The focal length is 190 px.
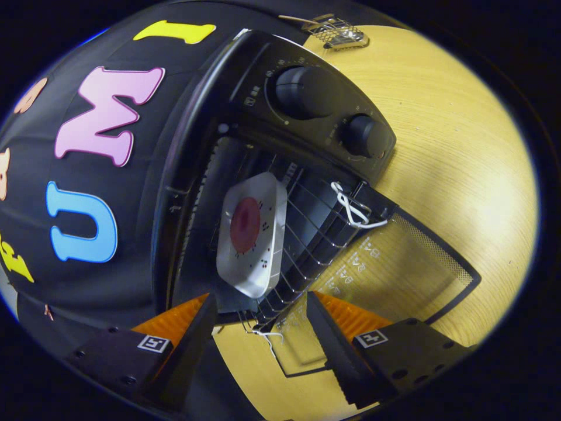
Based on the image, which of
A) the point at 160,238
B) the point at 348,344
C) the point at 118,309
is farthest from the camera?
the point at 118,309

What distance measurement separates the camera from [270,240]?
0.642ft

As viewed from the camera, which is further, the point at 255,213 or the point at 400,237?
the point at 255,213

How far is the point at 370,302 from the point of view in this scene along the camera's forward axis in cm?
17.4

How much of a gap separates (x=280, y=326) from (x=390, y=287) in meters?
0.20

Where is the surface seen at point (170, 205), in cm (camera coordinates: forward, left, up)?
(9.2, 5.9, 0.4)

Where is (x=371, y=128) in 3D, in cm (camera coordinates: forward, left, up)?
(11.5, -6.6, 6.7)

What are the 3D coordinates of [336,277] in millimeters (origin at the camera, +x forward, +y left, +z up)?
(220, -72, -95)

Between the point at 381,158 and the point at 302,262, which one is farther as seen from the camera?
the point at 302,262

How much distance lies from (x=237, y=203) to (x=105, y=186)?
478 mm

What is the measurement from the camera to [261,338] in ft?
0.96

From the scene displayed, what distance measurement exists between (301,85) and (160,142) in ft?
1.72

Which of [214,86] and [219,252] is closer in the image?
[214,86]

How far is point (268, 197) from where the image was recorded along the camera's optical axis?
0.21m

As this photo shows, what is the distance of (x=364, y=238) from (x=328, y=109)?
0.17m

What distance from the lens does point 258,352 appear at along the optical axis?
0.954ft

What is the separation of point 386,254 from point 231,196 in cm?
23.1

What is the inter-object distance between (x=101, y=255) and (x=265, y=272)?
66.3 cm

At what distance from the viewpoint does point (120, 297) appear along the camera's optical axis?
488 millimetres

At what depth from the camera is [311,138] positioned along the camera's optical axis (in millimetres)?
112

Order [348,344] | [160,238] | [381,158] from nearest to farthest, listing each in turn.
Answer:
[348,344]
[160,238]
[381,158]

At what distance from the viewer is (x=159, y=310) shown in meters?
0.14

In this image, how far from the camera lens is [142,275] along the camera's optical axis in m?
0.54
